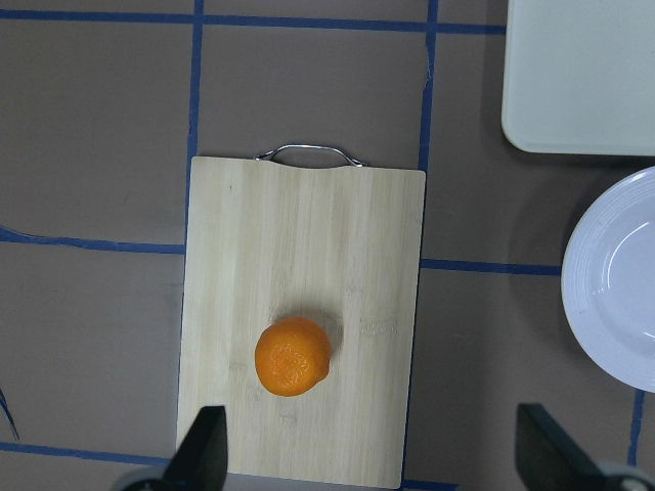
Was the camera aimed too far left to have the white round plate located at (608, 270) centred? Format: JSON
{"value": "yes"}
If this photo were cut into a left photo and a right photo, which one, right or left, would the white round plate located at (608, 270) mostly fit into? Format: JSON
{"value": "right"}
